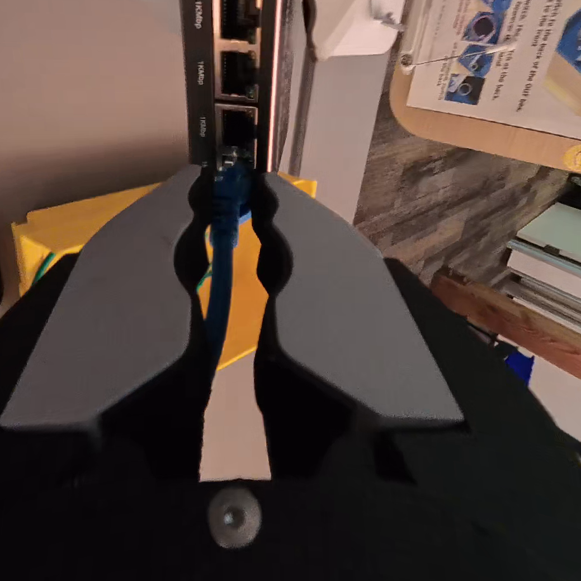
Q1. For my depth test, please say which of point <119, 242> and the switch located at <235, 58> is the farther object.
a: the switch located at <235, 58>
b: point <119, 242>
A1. a: the switch located at <235, 58>

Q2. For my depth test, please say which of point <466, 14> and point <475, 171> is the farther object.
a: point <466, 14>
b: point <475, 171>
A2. b: point <475, 171>

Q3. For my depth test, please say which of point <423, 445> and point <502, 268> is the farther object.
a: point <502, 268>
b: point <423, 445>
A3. a: point <502, 268>

